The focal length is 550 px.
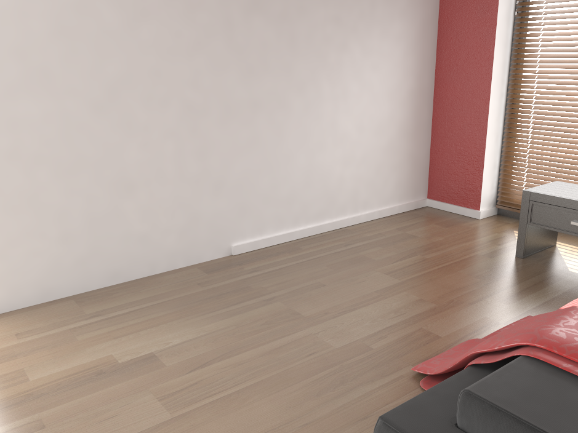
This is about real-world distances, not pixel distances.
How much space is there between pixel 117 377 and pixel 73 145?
1215mm

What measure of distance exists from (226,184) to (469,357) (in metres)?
1.86

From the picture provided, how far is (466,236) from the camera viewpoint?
3772 millimetres

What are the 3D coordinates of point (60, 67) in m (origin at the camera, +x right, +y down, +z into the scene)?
(-1.10, -0.71, 2.60)

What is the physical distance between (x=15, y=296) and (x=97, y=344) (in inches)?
25.0

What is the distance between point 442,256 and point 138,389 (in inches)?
81.6

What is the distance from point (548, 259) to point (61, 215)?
9.20ft

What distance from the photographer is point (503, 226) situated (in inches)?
157

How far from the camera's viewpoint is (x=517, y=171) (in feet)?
13.4

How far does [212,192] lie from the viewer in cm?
327

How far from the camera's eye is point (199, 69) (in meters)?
3.04

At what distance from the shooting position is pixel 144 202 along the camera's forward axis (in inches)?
119

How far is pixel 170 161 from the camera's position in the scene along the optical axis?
3059 mm

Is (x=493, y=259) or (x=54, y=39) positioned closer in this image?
(x=54, y=39)

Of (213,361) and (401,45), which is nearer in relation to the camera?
(213,361)

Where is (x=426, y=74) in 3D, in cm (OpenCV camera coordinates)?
(106, -109, 421)

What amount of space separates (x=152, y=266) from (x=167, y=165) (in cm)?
59

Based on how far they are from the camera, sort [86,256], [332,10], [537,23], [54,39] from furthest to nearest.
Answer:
[537,23] → [332,10] → [86,256] → [54,39]

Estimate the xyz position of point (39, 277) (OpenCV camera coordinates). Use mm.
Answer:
(-1265, 311, 2761)

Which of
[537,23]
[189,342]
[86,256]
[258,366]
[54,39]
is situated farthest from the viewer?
[537,23]

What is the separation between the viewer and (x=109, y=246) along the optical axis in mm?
2951

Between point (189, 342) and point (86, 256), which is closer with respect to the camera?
point (189, 342)

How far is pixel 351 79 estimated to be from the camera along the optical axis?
3746mm
